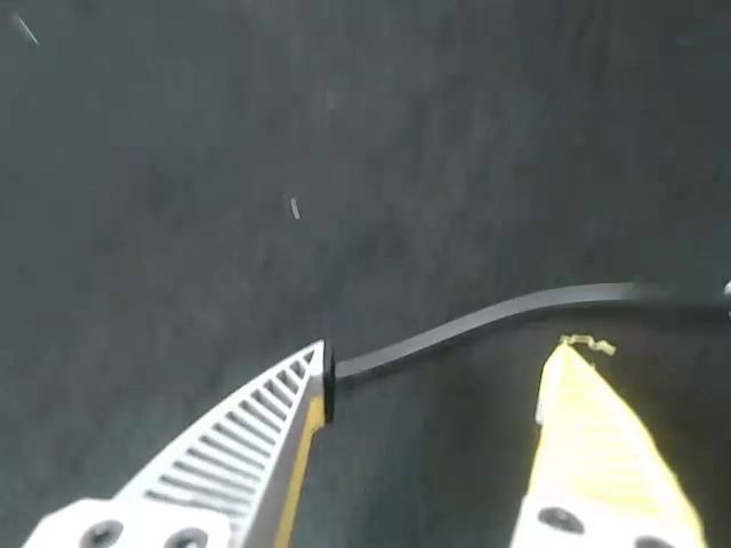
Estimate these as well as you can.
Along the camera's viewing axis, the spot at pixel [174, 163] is 8.1 inches out.
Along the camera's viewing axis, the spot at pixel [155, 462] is 3.4 inches out.
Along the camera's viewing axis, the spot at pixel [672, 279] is 6.3 inches out.
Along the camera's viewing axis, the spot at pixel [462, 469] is 6.2 inches out.
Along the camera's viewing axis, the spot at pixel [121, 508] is 2.9 inches out.
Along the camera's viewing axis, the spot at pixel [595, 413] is 3.7 inches out.
